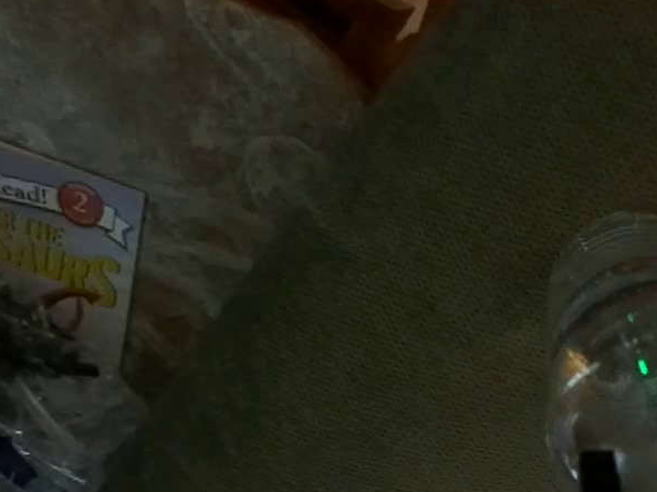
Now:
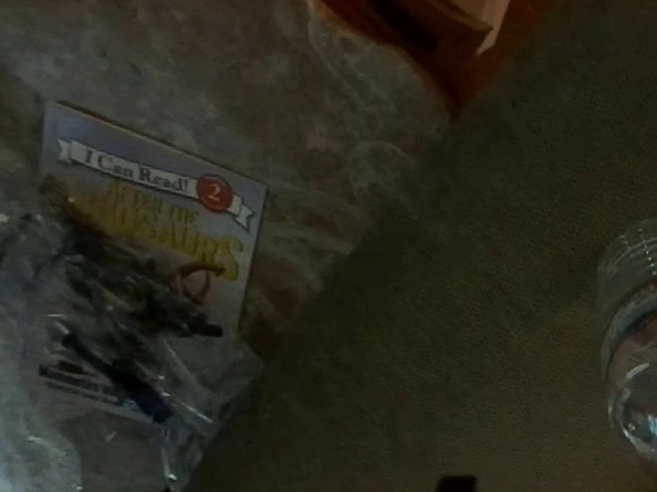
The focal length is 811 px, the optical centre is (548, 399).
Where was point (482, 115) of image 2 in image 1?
[400, 95]
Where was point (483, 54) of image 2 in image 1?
[405, 39]
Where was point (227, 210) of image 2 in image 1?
[97, 224]
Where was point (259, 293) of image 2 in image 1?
[144, 322]
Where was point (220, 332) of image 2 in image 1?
[96, 371]
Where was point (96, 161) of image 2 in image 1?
out of view
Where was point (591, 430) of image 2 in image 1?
[551, 476]
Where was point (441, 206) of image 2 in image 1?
[354, 209]
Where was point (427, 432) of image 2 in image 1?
[350, 488]
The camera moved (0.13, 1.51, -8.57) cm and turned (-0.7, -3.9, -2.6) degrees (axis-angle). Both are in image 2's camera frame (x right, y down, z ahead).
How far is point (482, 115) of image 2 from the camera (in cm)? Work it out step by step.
Same point in image 1: (400, 95)
Lens distortion: small
With the camera's turn undone = (400, 95) rotated by (0.7, 3.9, 2.6) degrees = (470, 81)
Shift in y = 81 - 115 = -34 px
Pixels from centre = 81 - 399 = -318 px
Depth = (focal length × move down - pixels from centre × move ahead) / shift = (811 × 1.51 - (-318) × (-8.57)) / (-34) = (1224.61 - 2725.26) / (-34) = -1500.65 / (-34) = 44.1 cm
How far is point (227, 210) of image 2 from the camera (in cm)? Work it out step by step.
Same point in image 1: (97, 224)
Lens distortion: small
With the camera's turn undone = (97, 224) rotated by (0.7, 3.9, 2.6) degrees = (174, 201)
Shift in x = 174 - 227 = -53 px
Pixels from centre = 174 - 548 = -374 px
Depth = (focal length × move right - pixels from centre × move ahead) / shift = (811 × 0.13 - (-374) × (-8.57)) / (-53) = (105.43 - 3205.18) / (-53) = -3099.75 / (-53) = 58.5 cm
